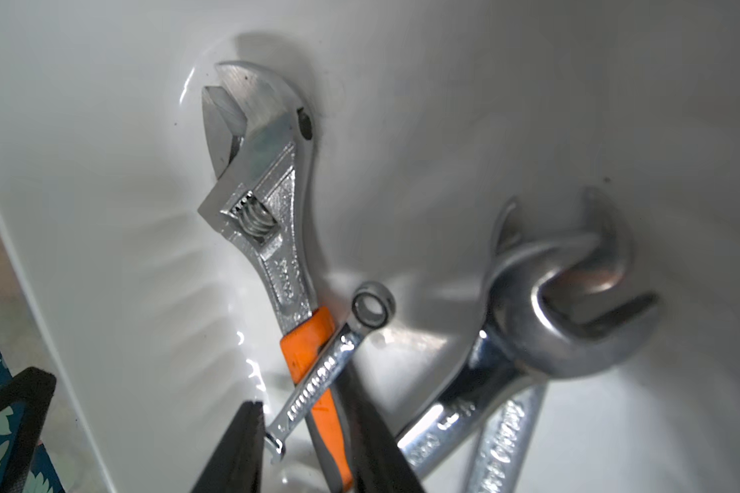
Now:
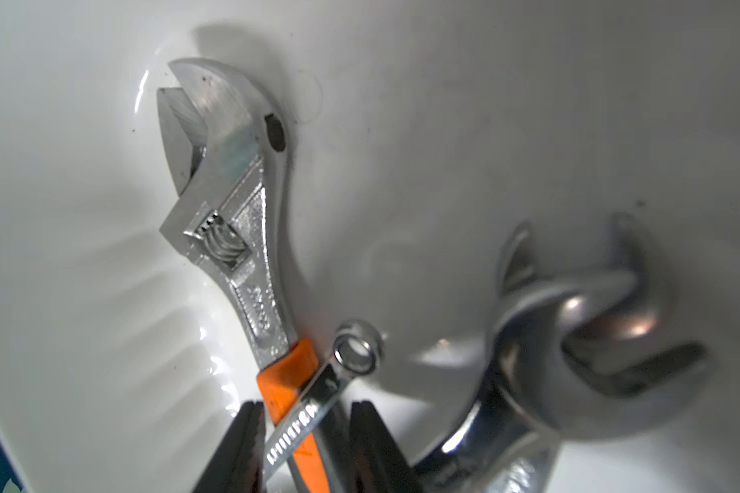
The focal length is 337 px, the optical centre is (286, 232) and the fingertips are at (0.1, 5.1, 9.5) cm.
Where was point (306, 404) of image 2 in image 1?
[324, 362]
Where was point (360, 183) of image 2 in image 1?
[375, 167]
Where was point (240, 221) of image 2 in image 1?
[272, 200]
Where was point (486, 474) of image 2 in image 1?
[484, 413]
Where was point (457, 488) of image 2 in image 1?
[458, 427]
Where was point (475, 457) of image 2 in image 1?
[473, 399]
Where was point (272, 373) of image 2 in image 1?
[294, 337]
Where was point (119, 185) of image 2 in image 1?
[161, 172]
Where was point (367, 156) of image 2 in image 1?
[381, 143]
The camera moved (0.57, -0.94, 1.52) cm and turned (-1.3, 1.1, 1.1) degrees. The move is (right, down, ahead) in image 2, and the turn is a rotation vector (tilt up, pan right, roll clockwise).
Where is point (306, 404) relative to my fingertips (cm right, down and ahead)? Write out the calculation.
In image 1: (324, 362)
Lens distortion: small
Without the rotation = (324, 362) rotated by (1.3, -1.1, -1.1) degrees = (320, 352)
Disparity in y = 352 − 404 = -52 px
Pixels from centre = 352 − 232 = 120 px
Depth = (focal length × move down − pixels from centre × move ahead) / disparity = (337 × (-0.94) − 120 × 1.52) / (-52) = (-316.78 − 182.4) / (-52) = -499.18 / (-52) = 9.6 cm
Right of the camera ≈ 0.6 cm
Down from the camera ≈ 4.6 cm
From the fingertips = (right, down, depth) − fingertips = (0.6, 4.6, 9.6) − (0.1, 5.1, 9.5) = (0.5, -0.5, 0.1) cm
Between the fingers? yes
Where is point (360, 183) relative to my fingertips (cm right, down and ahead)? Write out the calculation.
In image 1: (375, 167)
Lens distortion: small
Without the rotation = (375, 167) rotated by (1.3, -1.1, -1.1) degrees = (367, 158)
Disparity in y = 158 − 183 = -25 px
Pixels from centre = 158 − 232 = -74 px
Depth = (focal length × move down − pixels from centre × move ahead) / disparity = (337 × (-0.94) − (-74) × 1.52) / (-25) = (-316.78 − (-112.48)) / (-25) = -204.3 / (-25) = 8.2 cm
Right of the camera = (x − centre x) × depth / focal length = (360 − 286) × 8.2 / 337 = 1.8 cm
Down from the camera = (y − centre y) × depth / focal length = (183 − 232) × 8.2 / 337 = -1.2 cm
From the fingertips = (right, down, depth) − fingertips = (1.8, -1.2, 8.2) − (0.1, 5.1, 9.5) = (1.7, -6.3, -1.3) cm
Between the fingers? no
